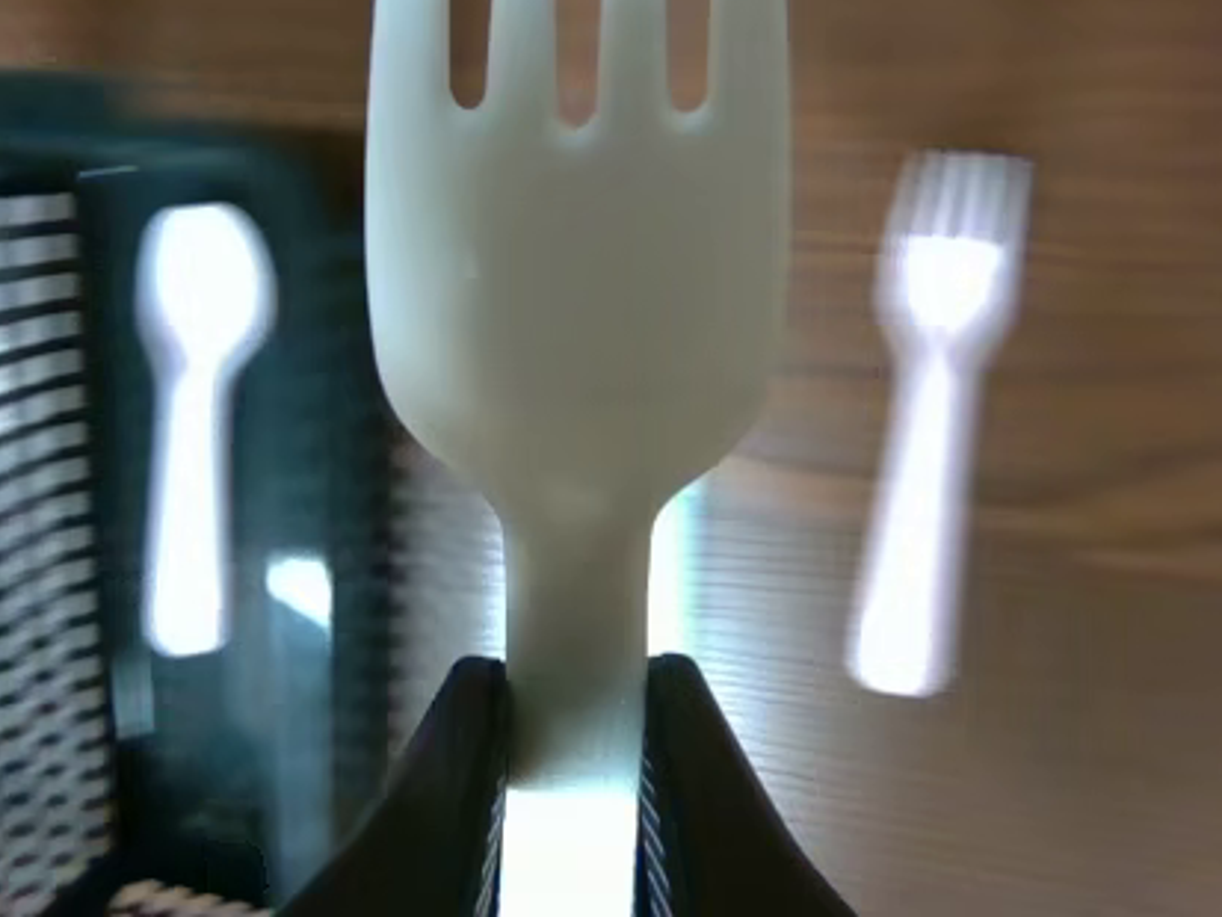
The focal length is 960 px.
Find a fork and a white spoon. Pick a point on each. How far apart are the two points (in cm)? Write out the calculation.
Fork: pixel (954, 226), depth ≈ 25.8 cm
White spoon: pixel (205, 270), depth ≈ 30.1 cm
Difference in the image plane ≈ 21.8 cm
Depth difference = 30.1 - 25.8 = 4.3 cm
Distance = sqrt(difference in the image plane^2 + depth difference^2) = sqrt(21.8^2 + 4.3^2) = 22.2 cm
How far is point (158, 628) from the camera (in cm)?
34.1
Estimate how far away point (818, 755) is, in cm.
30.6
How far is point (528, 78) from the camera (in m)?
0.090
